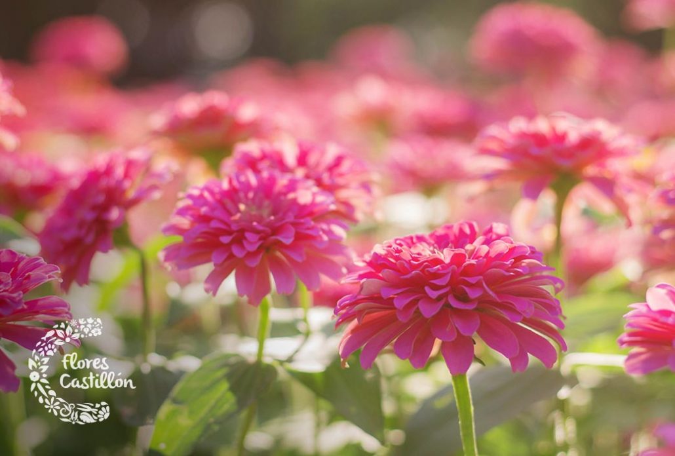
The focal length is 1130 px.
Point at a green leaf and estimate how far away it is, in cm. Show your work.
Pixel: (349, 393)
Edge pixels: (286, 365), (383, 416)
Apparent span = √((383 - 286)² + (416 - 365)²) = 110 px
True span ≈ 4.9 cm
Distance = focal length × true span / apparent span = 1130 × 4.9 / 110 = 50.3 cm
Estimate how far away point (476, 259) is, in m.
0.438
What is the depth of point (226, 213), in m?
0.490
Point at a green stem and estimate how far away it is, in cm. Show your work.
Pixel: (145, 308)
Edge pixels: (140, 248), (147, 360)
Apparent span = √((147 - 140)² + (360 - 248)²) = 112 px
True span ≈ 5.5 cm
Distance = focal length × true span / apparent span = 1130 × 5.5 / 112 = 55.5 cm
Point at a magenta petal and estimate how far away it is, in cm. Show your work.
Pixel: (498, 336)
Edge pixels: (480, 319), (516, 354)
Apparent span = √((516 - 480)² + (354 - 319)²) = 50 px
True span ≈ 1.9 cm
Distance = focal length × true span / apparent span = 1130 × 1.9 / 50 = 42.9 cm
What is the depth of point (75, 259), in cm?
53.5
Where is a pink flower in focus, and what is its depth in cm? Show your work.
Pixel: (453, 299)
Edge pixels: (337, 303), (558, 301)
Apparent span = √((558 - 337)² + (303 - 301)²) = 221 px
True span ≈ 8.6 cm
Distance = focal length × true span / apparent span = 1130 × 8.6 / 221 = 44.0 cm
